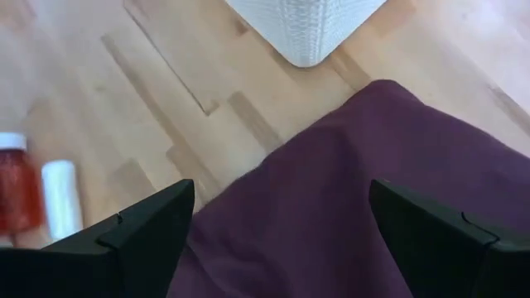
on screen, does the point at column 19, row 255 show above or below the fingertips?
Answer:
below
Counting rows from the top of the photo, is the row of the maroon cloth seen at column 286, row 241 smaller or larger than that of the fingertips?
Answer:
larger
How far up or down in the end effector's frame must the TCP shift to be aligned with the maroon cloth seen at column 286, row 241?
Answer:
8.2 centimetres down
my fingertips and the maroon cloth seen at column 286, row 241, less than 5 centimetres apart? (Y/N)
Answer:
N
